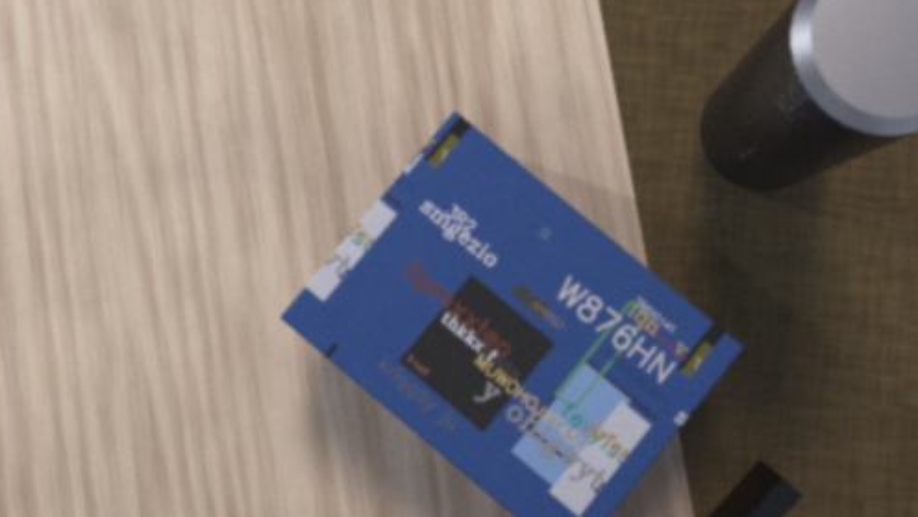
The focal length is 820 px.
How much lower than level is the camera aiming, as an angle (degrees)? 84
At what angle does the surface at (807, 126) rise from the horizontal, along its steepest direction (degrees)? 90
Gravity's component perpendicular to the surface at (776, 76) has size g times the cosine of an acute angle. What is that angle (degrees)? 90
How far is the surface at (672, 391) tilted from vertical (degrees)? 90
